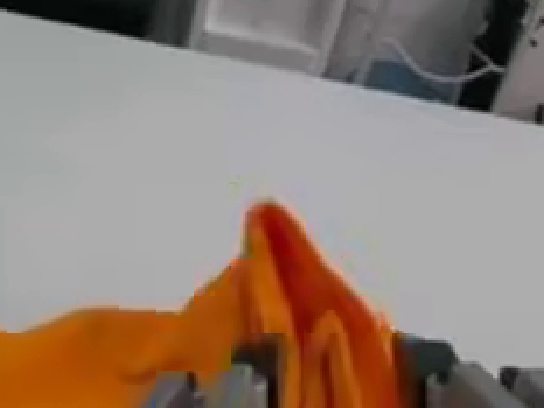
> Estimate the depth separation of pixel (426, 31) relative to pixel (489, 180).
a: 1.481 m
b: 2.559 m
a: 1.481 m
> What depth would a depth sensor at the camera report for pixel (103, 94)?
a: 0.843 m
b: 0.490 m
b: 0.490 m
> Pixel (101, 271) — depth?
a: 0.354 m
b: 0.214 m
a: 0.354 m
